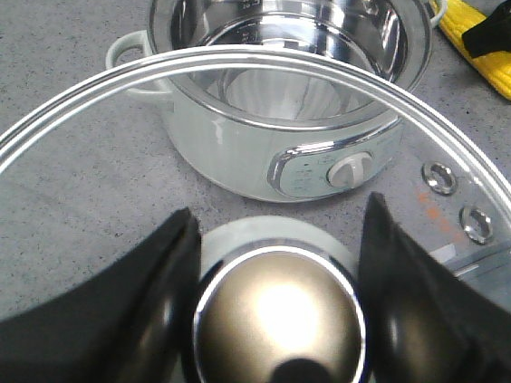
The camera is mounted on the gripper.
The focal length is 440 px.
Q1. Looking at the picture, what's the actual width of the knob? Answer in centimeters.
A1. Something like 3.8 cm.

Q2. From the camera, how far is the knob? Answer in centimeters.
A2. About 34.9 cm from the camera.

